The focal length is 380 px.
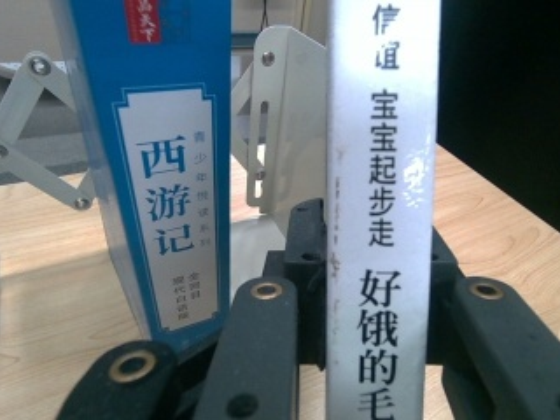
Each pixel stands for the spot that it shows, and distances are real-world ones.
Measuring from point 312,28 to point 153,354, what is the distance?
1656 millimetres

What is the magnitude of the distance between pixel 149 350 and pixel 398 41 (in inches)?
2.54

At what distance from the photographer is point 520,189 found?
3.198 ft

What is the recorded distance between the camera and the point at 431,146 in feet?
0.204

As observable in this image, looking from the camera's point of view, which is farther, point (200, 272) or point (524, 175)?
point (524, 175)

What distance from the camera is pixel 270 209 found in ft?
1.170

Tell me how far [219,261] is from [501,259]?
0.330 metres

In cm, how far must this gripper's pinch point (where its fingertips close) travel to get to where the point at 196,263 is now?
4.7

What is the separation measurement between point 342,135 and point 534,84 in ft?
3.569

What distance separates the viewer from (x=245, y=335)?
0.062m

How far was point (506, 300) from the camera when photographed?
66mm

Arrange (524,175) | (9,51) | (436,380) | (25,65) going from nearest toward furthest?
(25,65) → (436,380) → (524,175) → (9,51)

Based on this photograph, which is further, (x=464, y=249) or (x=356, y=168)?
(x=464, y=249)

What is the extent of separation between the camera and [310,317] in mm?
82

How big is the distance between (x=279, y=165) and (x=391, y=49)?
10.45 inches

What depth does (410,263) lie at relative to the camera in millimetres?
64

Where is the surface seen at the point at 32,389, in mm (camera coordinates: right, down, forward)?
(-142, 103, 230)

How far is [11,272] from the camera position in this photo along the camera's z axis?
0.290 m

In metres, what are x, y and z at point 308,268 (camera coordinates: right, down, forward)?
(0.006, 0.013, 0.081)

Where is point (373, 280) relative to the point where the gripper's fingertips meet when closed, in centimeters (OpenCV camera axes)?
(-0.4, 0.6, -4.6)

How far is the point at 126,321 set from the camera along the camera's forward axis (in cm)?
26.8

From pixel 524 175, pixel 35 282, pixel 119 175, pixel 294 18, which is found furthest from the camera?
pixel 294 18

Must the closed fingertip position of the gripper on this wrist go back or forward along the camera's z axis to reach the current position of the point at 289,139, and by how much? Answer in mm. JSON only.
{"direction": "forward", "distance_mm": 188}

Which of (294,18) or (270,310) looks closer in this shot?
(270,310)

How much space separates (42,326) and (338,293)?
262 millimetres

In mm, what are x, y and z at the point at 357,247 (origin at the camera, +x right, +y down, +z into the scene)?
(13, 6, 64)

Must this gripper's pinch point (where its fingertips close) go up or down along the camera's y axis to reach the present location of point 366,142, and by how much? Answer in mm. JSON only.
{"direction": "up", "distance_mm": 18}
